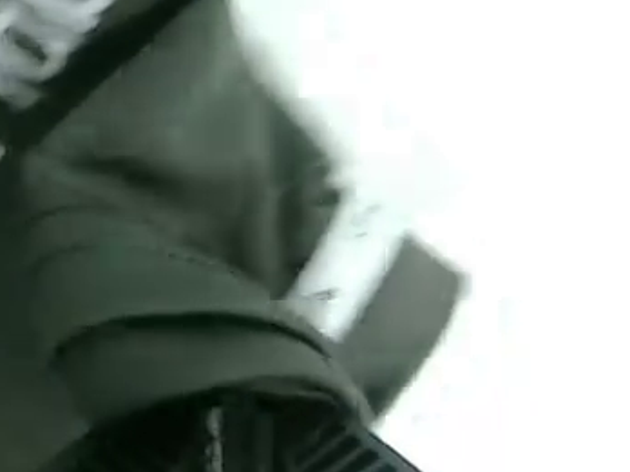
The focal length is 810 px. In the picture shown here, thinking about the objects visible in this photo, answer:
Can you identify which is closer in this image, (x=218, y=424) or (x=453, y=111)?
(x=218, y=424)

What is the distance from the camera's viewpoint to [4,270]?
14.2cm

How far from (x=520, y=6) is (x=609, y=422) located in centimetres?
8.7

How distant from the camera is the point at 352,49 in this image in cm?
15.3

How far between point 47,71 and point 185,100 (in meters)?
0.02

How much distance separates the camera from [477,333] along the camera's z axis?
16.6cm

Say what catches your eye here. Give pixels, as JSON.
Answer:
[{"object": "black shirt", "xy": [145, 328]}]

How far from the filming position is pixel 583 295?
0.17 metres

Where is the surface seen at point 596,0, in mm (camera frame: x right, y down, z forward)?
(52, -43, 156)

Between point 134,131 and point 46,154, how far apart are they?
1.7 centimetres

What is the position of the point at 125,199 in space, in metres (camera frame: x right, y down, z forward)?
(-0.033, -0.006, 0.140)

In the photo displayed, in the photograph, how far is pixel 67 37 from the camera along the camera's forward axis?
140mm

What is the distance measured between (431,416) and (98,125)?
0.289 ft

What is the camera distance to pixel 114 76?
0.468 ft

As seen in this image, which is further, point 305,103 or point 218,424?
point 305,103

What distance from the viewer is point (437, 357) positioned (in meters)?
0.17

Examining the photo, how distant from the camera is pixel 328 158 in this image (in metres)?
0.15
